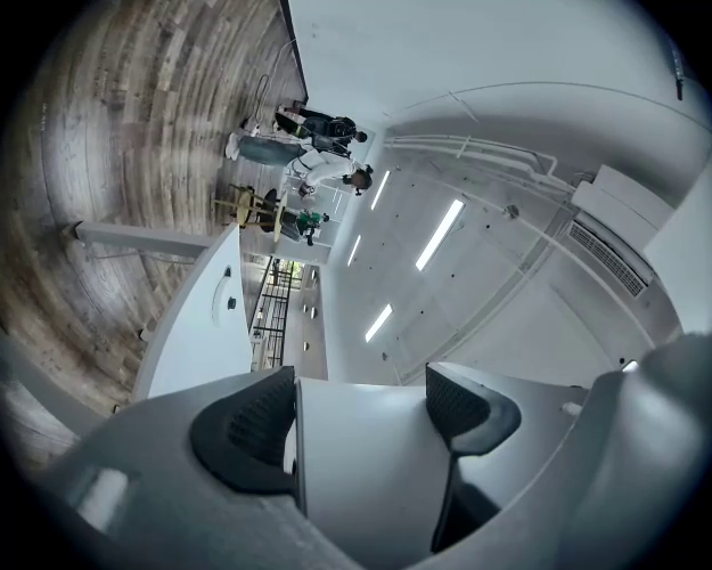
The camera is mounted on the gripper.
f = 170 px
What distance is the spot at pixel (254, 326) from the camera at? Tell me briefly.
The spot at pixel (254, 326) has a depth from the camera of 426 cm.

What depth does the camera see the spot at pixel (427, 350) at? Tell me briefly.
Along the camera's viewing axis, the spot at pixel (427, 350) is 307 cm out.

What depth does the camera see the spot at pixel (412, 344) at? Tell me briefly.
The depth of the spot at pixel (412, 344) is 348 cm.

Tell me the distance from the viewpoint to the spot at pixel (271, 324). Tell me briefly.
The spot at pixel (271, 324) appears at a camera distance of 518 cm.

How far away does the spot at pixel (426, 318) sit from the point where this was shot? Tell me briefly.
The distance from the camera to the spot at pixel (426, 318) is 328 cm.

The spot at pixel (406, 189) closer than the spot at pixel (245, 286)? Return a boolean.
False

